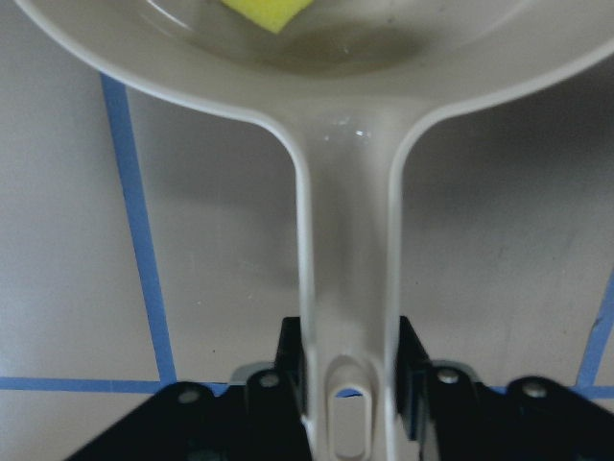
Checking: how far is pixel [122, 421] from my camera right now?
Around 3.7 in.
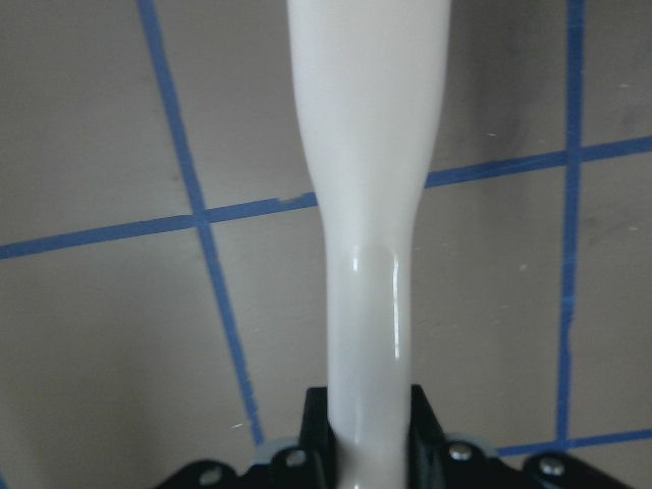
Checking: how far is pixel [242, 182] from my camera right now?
Around 12.1 in.
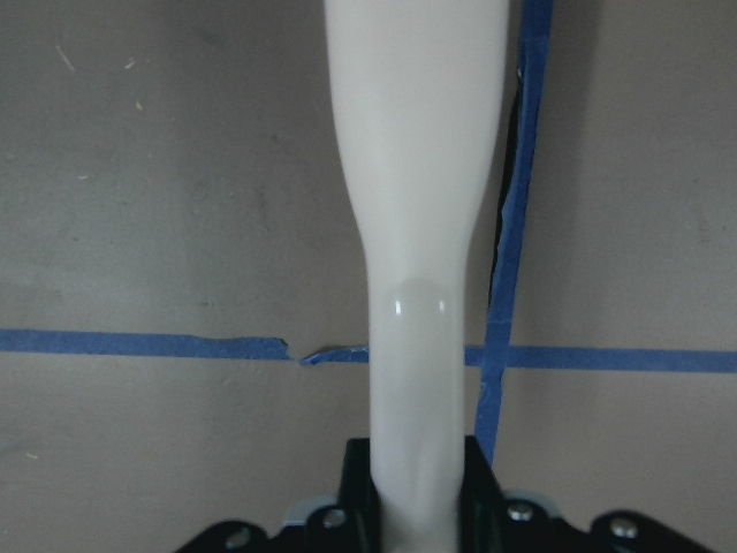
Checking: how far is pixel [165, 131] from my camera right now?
Around 7.3 in.
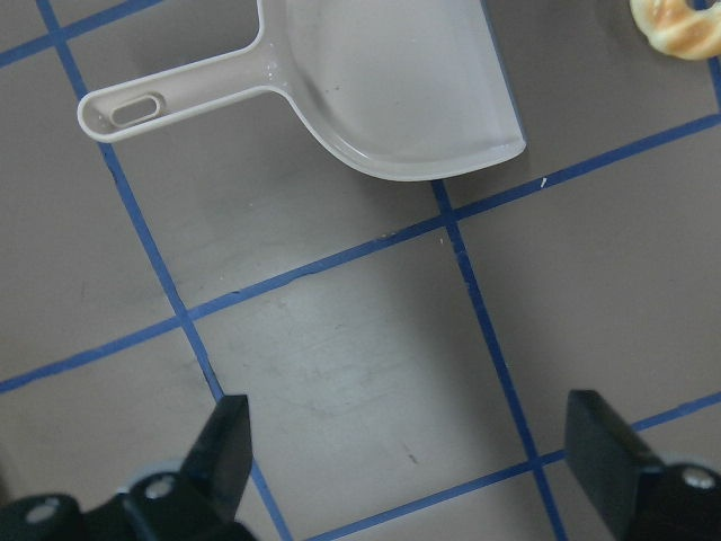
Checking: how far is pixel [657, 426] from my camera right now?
Around 18.6 in.
